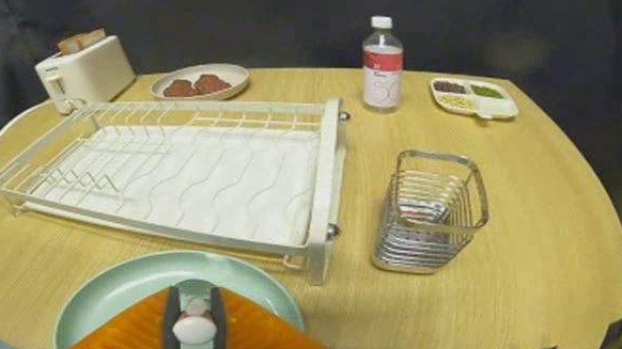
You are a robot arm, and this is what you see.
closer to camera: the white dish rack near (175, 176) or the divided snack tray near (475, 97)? the white dish rack
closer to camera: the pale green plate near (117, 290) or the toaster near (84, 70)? the pale green plate
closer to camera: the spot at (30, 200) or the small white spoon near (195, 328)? the small white spoon near (195, 328)
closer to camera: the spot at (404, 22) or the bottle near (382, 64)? the bottle near (382, 64)
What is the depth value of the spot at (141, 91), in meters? 0.709m
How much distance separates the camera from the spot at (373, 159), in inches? 18.7in
